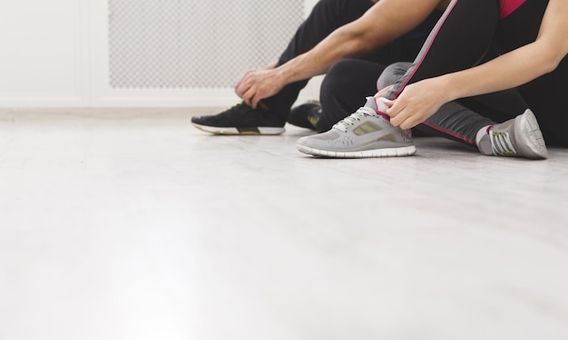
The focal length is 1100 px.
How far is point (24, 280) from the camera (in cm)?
153.8
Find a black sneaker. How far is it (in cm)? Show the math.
Position in the image: (241, 121)
Opposite edges: (191, 121), (284, 121)
Apparent size = 284 - 191 = 93 px
Real size ≈ 27.3 cm
Distance from the camera = focal length * real size / apparent size = 1100 * 27.3 / 93 = 322.9 cm
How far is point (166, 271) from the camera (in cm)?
157.0
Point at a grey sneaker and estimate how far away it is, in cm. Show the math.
Position in the image: (360, 136)
Opposite edges: (296, 143), (409, 131)
Apparent size = sqrt((409 - 296)^2 + (143 - 131)^2) = 114 px
Real size ≈ 25.9 cm
Distance from the camera = focal length * real size / apparent size = 1100 * 25.9 / 114 = 249.9 cm
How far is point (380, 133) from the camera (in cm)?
250.2
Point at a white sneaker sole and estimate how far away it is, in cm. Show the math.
Position in the image: (360, 153)
Opposite edges: (298, 150), (416, 152)
Apparent size = sqrt((416 - 298)^2 + (152 - 150)^2) = 118 px
Real size ≈ 27.3 cm
Distance from the camera = focal length * real size / apparent size = 1100 * 27.3 / 118 = 254.5 cm
